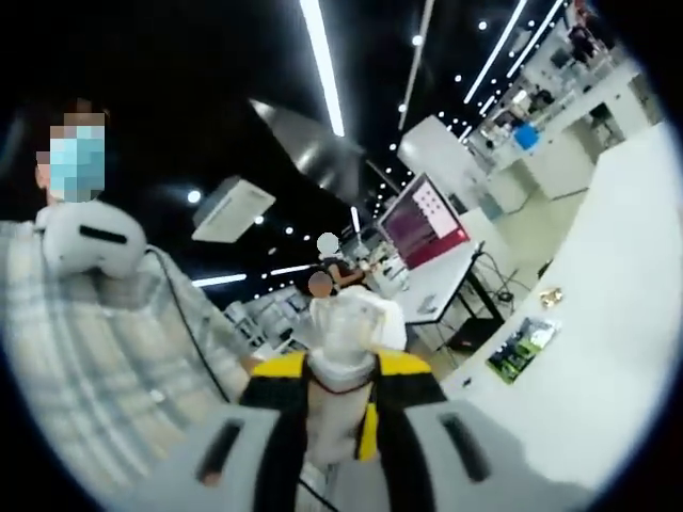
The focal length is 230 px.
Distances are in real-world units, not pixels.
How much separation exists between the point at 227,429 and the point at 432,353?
2.02m

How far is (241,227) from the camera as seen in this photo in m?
2.87

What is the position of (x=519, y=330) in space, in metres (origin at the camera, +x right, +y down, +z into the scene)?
(0.387, 0.167, 0.352)

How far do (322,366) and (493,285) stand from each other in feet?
7.11

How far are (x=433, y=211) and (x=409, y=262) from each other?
25.0 centimetres

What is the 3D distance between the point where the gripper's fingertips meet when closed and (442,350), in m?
1.89

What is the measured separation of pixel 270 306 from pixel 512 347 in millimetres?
5961

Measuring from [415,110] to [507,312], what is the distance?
13.757 ft

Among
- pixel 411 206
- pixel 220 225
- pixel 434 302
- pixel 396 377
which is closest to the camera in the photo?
pixel 396 377

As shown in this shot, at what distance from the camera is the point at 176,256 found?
2796mm

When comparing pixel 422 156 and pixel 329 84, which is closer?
pixel 329 84

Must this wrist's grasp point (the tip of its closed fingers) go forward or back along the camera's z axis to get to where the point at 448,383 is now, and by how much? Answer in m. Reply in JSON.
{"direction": "forward", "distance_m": 0.277}

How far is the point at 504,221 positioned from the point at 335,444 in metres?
3.96

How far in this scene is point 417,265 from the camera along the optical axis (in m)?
0.74

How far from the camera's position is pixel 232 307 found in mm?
5106

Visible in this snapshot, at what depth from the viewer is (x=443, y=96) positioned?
11.984 feet

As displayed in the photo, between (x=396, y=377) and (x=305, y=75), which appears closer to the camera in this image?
(x=396, y=377)

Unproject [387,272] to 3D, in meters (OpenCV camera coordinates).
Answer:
(0.327, 0.132, 1.567)

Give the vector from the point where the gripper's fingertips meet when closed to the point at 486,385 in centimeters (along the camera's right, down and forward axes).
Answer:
(26.8, 20.0, 18.2)

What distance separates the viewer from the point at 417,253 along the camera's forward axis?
715 mm

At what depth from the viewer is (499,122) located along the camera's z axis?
3.55 metres

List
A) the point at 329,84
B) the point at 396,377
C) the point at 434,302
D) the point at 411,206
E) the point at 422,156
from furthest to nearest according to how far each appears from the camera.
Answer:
the point at 422,156 → the point at 329,84 → the point at 411,206 → the point at 434,302 → the point at 396,377

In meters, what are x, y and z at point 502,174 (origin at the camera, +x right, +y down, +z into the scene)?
(2.443, -1.217, 2.603)

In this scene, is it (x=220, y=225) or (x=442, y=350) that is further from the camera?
(x=220, y=225)

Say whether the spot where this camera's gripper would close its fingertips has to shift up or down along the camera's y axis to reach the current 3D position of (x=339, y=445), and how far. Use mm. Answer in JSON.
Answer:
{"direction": "down", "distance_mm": 64}

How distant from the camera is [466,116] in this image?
14.126ft

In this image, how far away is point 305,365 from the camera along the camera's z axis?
0.325ft
